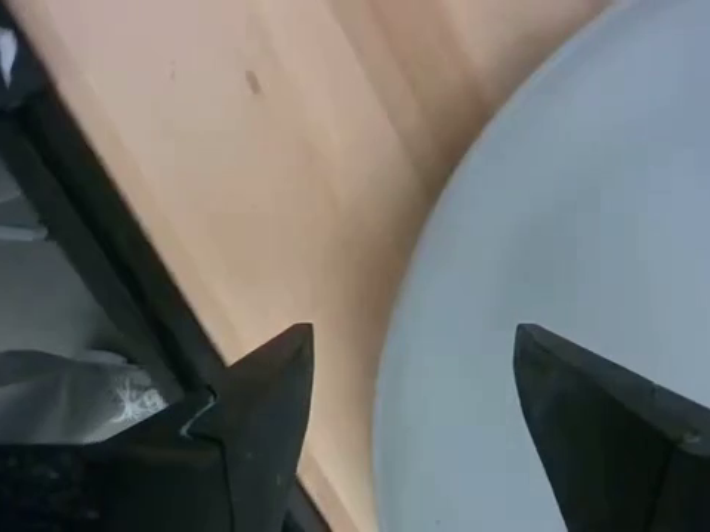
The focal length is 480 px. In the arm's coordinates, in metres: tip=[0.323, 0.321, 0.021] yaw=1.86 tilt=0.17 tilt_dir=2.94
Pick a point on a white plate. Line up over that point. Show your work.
White plate: pixel (645, 223)
Where the gripper would land: (418, 315)
Gap right in the image ≈ 0.067 m
Gap up in the image ≈ 0.024 m
Image right, in the arm's axes = (cos(yaw), sin(yaw)) = (cos(1.86), sin(1.86)) = (-0.285, 0.958)
Image up, in the arm's axes = (-sin(yaw), cos(yaw)) = (-0.958, -0.285)
Move = gap right × image right + gap up × image up = 0.067 × (-0.285, 0.958) + 0.024 × (-0.958, -0.285) = (-0.042, 0.057) m
Target = tip + move = (0.323, 0.321) + (-0.042, 0.057) = (0.281, 0.378) m
Length of the move = √((-0.042)² + 0.057²) = 0.071 m
Lined up to begin with (within 0.02 m)? 0.071 ≥ 0.02, so no
